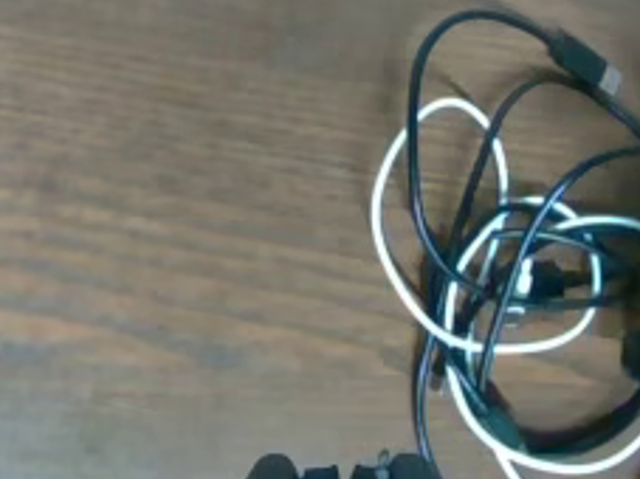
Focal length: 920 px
I'd like the distance from the camera to the point at x=367, y=359. Use cm. Digits only.
40.1

Say the depth of the point at x=601, y=280. Use cm. Digits only.
43.2

What distance separates the point at x=187, y=201 from the camera (cm)? Digits only.
39.5

Taking depth into account, what's the distance between the point at x=601, y=280 and the point at x=187, y=201 (cm)? Digits only.
19.7

the depth at the point at x=162, y=153 (cm)? Digits only.
39.6

Where along the depth axis is the point at x=243, y=446, counting from the camera (cm)? Digits only.
38.3

